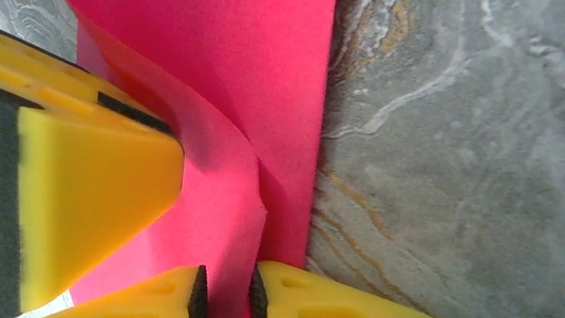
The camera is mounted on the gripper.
Move the end effector until it points at the paper at (234,9) — how far in each direction, sideways and vertical?
=> 1 millimetre to the right and 57 millimetres up should do it.
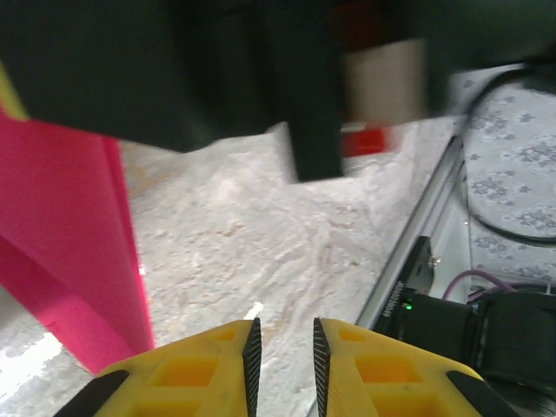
Move the end effector until it points at the paper at (78,244) — how far in each direction, sideways and vertical?
=> 68 millimetres to the left and 14 millimetres up should do it.
